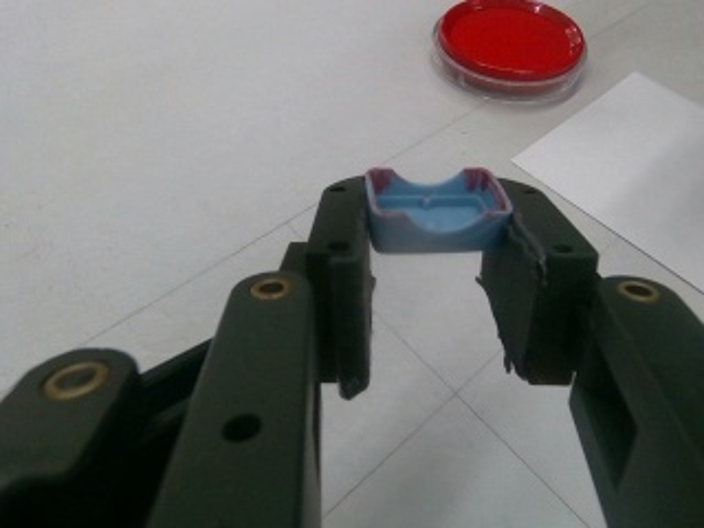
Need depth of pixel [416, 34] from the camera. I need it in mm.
approximately 270 mm
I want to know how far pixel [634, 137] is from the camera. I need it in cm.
approximately 21.4 cm
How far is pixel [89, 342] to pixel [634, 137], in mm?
approximately 241 mm
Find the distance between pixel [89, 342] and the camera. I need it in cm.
approximately 16.3 cm
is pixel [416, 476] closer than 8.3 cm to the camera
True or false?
false
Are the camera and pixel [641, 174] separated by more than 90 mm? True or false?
true
